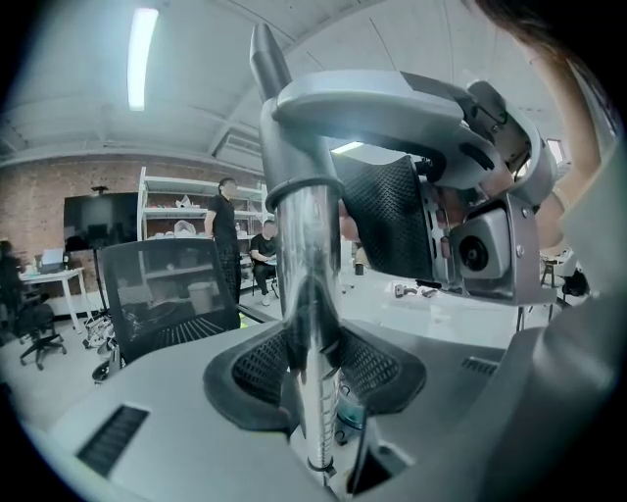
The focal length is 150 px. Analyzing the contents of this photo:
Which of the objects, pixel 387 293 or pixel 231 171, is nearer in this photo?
pixel 387 293

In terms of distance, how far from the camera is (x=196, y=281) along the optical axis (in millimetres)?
544

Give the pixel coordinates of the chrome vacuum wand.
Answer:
(309, 323)

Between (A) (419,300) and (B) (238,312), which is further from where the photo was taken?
(A) (419,300)

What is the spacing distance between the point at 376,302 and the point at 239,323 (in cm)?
209.3

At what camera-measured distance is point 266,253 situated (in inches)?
87.33

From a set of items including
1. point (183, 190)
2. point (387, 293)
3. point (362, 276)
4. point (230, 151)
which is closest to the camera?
point (387, 293)

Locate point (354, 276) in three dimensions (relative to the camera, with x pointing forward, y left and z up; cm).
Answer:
(375.1, -110.3, -69.0)

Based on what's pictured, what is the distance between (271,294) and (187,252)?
84.14 inches

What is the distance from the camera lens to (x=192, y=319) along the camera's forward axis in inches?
18.92

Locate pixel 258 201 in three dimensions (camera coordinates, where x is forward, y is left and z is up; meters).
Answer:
(3.441, 1.309, 1.177)

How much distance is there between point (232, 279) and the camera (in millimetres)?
1551

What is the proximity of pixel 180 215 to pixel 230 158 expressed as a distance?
1.55 m

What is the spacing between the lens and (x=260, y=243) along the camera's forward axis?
7.256 ft

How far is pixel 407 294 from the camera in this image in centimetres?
124.6

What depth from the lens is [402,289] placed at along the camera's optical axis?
1.27 metres

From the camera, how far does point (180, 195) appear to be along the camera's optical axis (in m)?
2.15

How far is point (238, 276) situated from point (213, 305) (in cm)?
116.6
